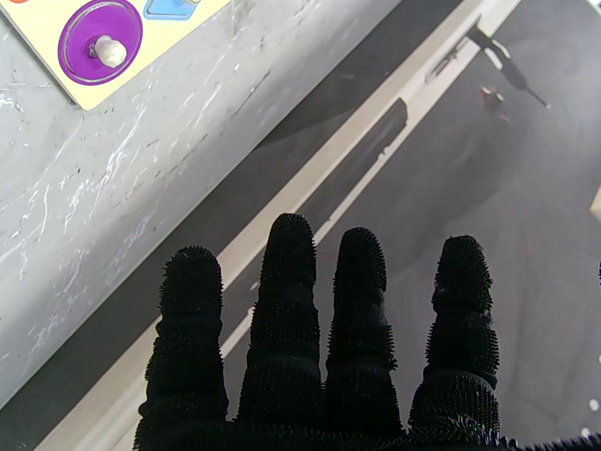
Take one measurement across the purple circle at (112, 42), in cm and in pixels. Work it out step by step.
Real size ≈ 4.4 cm
Edge pixels: (59, 42), (141, 42)
Apparent size = 141 - 59 = 82 px
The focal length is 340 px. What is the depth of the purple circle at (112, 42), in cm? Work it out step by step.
Depth = focal length · real size / apparent size = 340 · 4.4 / 82 = 18.2 cm
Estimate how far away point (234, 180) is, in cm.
51.5
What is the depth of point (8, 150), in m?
0.175
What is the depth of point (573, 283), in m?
0.715
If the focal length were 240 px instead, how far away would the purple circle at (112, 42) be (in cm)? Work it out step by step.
Depth = focal length · real size / apparent size = 240 · 4.4 / 82 = 12.9 cm
